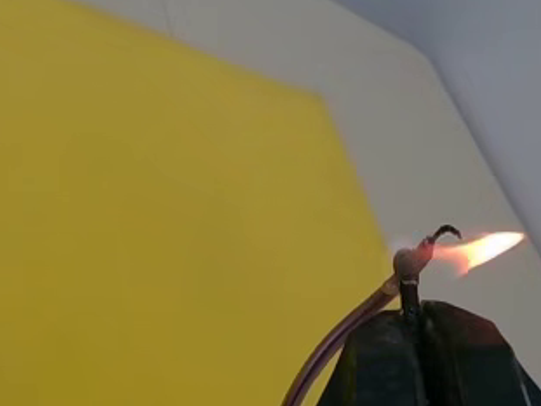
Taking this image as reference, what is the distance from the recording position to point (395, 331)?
3.21 inches

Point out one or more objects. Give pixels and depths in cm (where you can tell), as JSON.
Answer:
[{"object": "flame", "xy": [482, 248]}, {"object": "burning match", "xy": [413, 270], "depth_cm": 11.6}]

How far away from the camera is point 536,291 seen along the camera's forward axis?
56.6 centimetres

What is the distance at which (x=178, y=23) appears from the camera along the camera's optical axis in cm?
47.3

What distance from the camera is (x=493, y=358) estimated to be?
72 millimetres

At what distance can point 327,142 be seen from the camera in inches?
19.21

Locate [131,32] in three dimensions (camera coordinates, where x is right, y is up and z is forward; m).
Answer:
(-0.081, 0.100, 0.424)

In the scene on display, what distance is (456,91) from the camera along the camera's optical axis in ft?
2.504

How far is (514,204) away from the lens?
26.54 inches

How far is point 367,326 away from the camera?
83 millimetres

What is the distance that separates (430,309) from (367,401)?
23 millimetres

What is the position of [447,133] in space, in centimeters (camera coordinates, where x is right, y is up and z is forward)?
(17.8, 6.9, 66.9)
